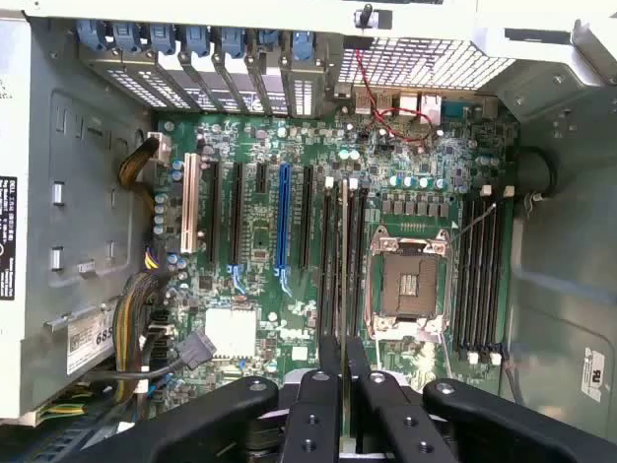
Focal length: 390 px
Which one is more distant from the lens: the CPU socket at (407, 282) or the point at (65, 313)? Tell me briefly. The CPU socket at (407, 282).
In this image, which is closer: the point at (222, 75) or the point at (272, 210)? Tell me briefly. The point at (222, 75) is nearer the lens.
From the camera's viewpoint, is the point at (82, 172) closer in than the point at (399, 227)? Reply YES or NO. YES
Estimate the distance from the camera to the point at (484, 388). Measure in meters. Tell me briefly. Roughly 0.351 m.
Estimate how far from the lens the point at (531, 370) is. Measure in meters. Tell me briefly. Approximately 0.313 m.
Calculate the distance from the point at (65, 313) to the CPU socket at (407, 282). Measure in meters. Tell me briefly. Close to 0.262 m.
Please estimate how far the point at (399, 227) lies from the point at (484, 388). Measure in meters. Tell me briefly. Looks like 0.168 m.
What's the length of the vector from the point at (82, 172) to the point at (272, 210) (meters)? Tell me briefly. Around 0.151 m.
